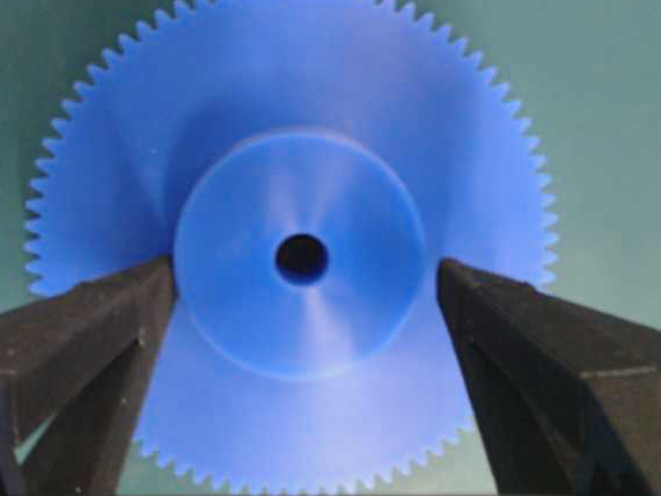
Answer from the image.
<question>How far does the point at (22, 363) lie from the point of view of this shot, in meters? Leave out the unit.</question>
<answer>0.098</answer>
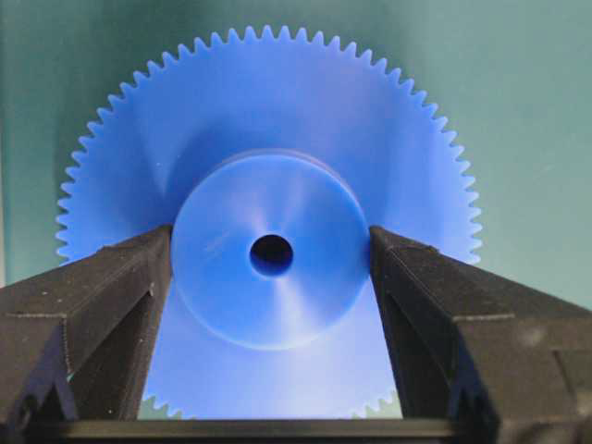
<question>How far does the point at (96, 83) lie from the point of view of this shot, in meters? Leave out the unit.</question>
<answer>0.174</answer>
